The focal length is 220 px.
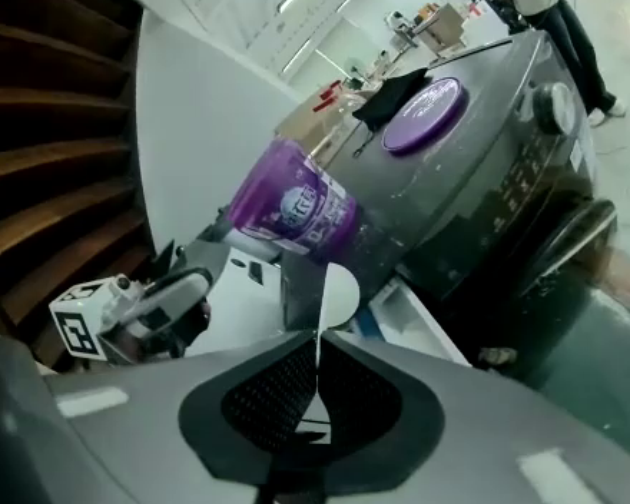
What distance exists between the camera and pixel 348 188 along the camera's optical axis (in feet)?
1.358

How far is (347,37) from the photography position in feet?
12.876

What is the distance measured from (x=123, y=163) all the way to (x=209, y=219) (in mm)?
777

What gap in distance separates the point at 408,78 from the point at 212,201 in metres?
1.517

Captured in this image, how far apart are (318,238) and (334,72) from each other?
20.814ft

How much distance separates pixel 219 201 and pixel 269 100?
2.691 feet

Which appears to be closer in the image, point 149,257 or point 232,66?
point 232,66

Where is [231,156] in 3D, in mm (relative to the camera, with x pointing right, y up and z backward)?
(-604, 667, -1397)

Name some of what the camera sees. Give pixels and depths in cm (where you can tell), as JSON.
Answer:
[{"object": "scoop", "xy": [332, 297]}, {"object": "bucket", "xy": [289, 205], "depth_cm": 28.3}]

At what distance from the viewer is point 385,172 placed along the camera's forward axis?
31.4 centimetres

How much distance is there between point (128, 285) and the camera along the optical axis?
0.228m

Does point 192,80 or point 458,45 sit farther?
point 458,45

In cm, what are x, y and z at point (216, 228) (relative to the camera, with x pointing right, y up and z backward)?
(-52.5, 11.8, -110.0)

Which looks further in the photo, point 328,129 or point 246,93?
point 246,93

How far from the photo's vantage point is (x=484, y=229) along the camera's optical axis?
0.649 feet

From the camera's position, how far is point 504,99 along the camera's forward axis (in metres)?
0.151

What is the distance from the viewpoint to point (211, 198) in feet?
4.970

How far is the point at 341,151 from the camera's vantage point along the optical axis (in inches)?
23.84
